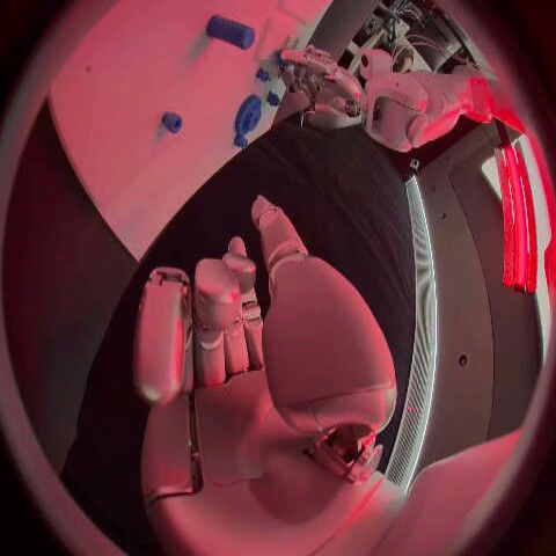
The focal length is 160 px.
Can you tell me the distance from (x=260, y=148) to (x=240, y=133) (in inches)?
25.25

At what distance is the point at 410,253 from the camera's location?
1233 mm

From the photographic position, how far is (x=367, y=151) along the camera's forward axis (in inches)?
56.58

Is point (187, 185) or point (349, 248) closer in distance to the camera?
point (187, 185)

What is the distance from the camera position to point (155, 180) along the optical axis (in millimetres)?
125

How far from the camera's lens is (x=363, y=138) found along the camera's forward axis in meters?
1.531

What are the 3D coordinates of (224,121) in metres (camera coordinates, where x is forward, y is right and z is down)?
(0.173, -0.073, -0.181)

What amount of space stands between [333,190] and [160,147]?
99.5 centimetres

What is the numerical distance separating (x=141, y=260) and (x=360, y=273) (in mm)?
950

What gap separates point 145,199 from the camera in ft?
0.412

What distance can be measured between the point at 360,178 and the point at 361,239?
0.562 metres

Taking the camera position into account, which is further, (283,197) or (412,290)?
(412,290)

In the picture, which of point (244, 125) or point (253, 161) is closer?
point (244, 125)

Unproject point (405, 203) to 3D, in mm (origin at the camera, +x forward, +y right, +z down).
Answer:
(1580, 1815, -819)

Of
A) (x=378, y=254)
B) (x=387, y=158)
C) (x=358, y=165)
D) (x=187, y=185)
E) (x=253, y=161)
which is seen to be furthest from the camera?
(x=387, y=158)

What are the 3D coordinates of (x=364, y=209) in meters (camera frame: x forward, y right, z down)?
(1.003, 0.673, -0.409)

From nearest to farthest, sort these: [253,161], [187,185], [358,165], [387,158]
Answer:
1. [187,185]
2. [253,161]
3. [358,165]
4. [387,158]

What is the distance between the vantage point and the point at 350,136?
1.347 meters

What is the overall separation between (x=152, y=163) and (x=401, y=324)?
4.477 feet

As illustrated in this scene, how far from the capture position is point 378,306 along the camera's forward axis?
0.826 m

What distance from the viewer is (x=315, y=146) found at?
0.971 meters

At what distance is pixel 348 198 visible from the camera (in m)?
0.946

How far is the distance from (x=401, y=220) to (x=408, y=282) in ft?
2.020
